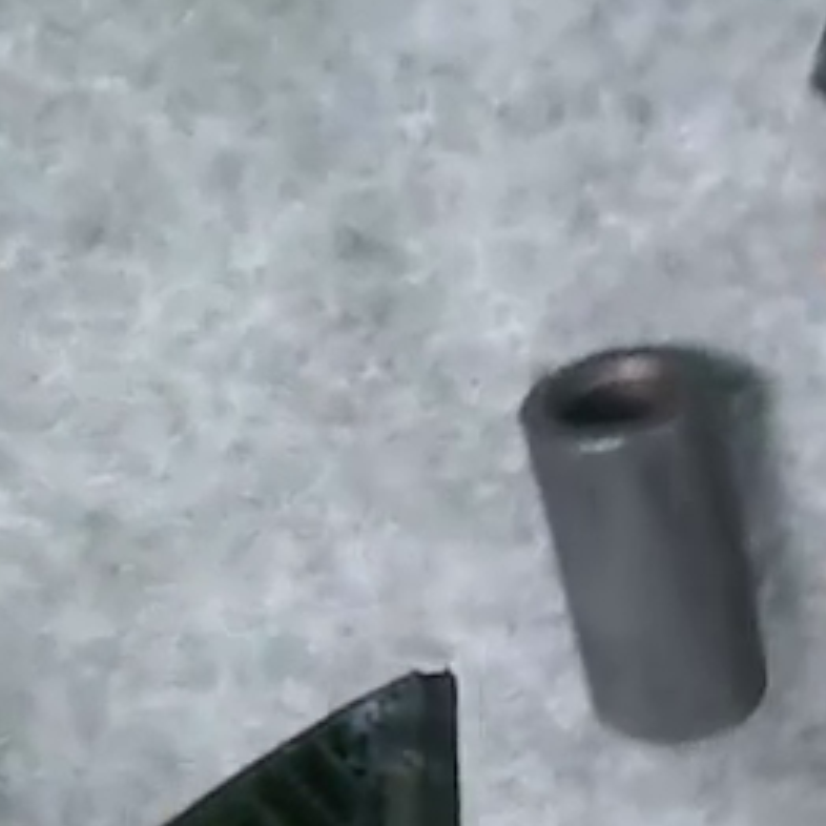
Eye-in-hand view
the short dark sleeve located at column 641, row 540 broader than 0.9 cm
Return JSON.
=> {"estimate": true}
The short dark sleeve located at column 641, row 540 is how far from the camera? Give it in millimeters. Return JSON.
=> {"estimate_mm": 133}
